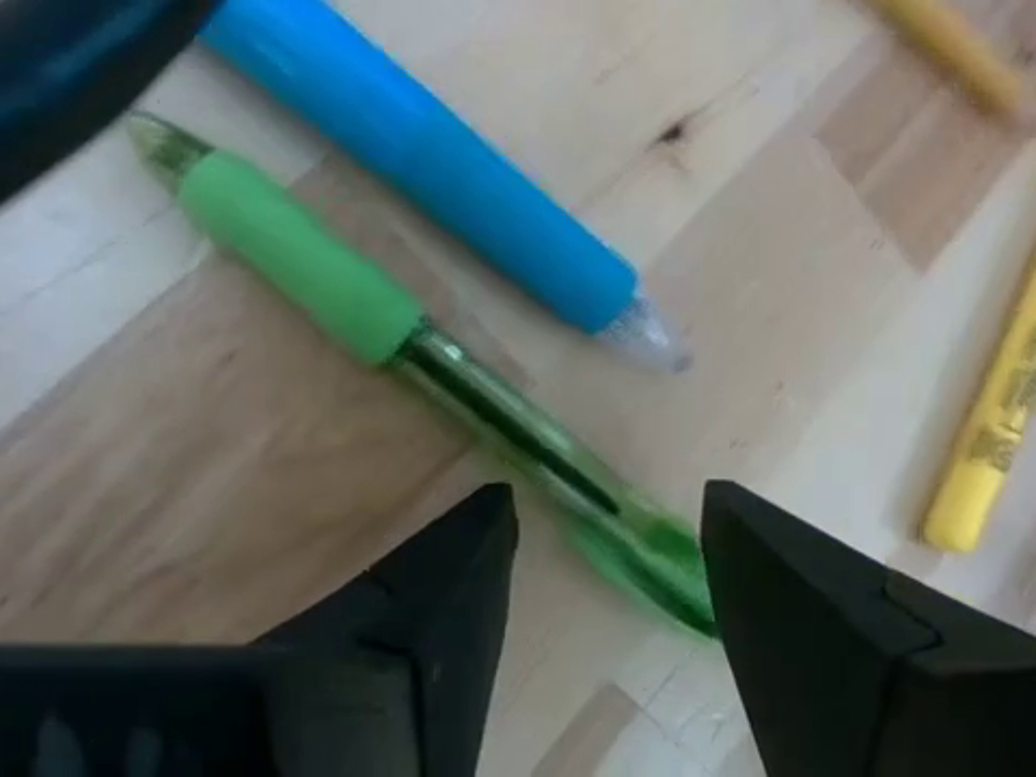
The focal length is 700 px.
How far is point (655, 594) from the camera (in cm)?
10.3
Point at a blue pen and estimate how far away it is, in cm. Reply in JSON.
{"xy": [288, 42], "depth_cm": 8.4}
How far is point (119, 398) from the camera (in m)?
0.083
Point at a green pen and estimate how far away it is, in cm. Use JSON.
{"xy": [633, 538], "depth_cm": 10.0}
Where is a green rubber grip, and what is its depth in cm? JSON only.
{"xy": [370, 314], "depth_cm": 8.8}
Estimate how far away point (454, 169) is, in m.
0.089
